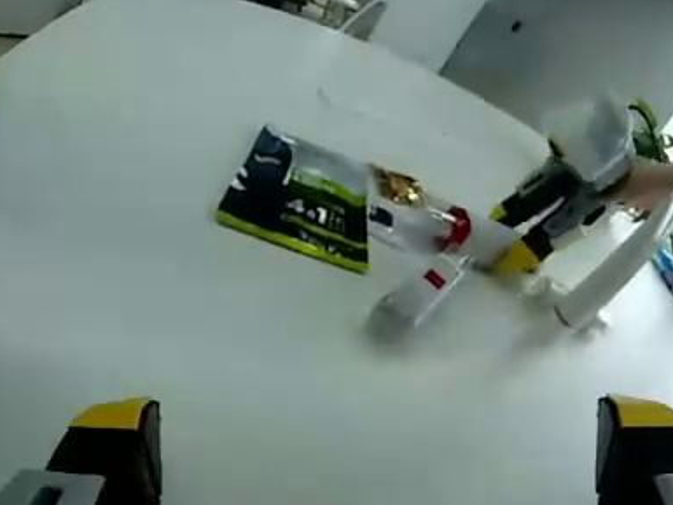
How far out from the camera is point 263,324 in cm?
20.8

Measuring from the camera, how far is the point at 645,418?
0.070 meters

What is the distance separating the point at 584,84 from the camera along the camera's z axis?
214.4 cm

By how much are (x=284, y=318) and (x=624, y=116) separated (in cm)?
30.1

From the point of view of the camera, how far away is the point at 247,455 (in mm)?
151

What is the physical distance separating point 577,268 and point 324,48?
66.2 cm

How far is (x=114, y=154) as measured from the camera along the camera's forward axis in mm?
243

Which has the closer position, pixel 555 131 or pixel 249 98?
pixel 555 131

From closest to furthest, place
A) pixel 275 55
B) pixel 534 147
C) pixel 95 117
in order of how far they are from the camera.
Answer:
pixel 95 117, pixel 275 55, pixel 534 147

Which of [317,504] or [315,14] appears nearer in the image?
[317,504]

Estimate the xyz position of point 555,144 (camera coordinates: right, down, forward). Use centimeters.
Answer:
(18.7, -9.3, 26.9)

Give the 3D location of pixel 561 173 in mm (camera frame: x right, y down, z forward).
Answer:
(221, -77, 311)

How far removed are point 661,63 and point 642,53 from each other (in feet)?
0.602

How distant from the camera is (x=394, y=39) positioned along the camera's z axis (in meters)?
2.528

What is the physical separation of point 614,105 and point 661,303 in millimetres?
709

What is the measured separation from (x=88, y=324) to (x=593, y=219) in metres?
0.391

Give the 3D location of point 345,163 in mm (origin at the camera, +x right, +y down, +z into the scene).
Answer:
(8, -91, 374)

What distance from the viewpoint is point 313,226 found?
283mm

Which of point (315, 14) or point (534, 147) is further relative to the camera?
point (315, 14)

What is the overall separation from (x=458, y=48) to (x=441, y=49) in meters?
0.827

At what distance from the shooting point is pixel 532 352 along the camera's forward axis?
0.290 meters

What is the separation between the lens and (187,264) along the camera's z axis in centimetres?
21.2

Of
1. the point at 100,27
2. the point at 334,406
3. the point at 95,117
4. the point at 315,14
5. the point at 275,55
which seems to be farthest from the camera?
the point at 315,14
